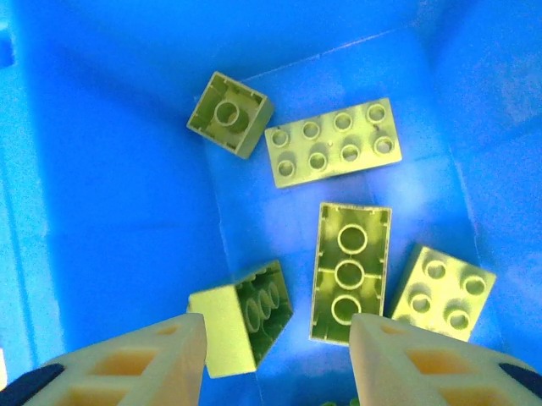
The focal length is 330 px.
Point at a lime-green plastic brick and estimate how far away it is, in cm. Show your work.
Position in the image: (232, 113)
Opposite edges: (200, 98), (263, 131)
Span in pixels = sqrt((263 - 200)^2 + (131 - 98)^2) = 71 px
Physical span ≈ 3.6 cm
Distance from the camera = focal length * physical span / span in pixels = 330 * 3.6 / 71 = 16.7 cm
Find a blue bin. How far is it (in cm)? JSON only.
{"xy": [129, 215], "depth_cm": 11.4}
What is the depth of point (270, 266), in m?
0.163
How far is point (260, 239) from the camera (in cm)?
18.1
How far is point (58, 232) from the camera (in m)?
0.086
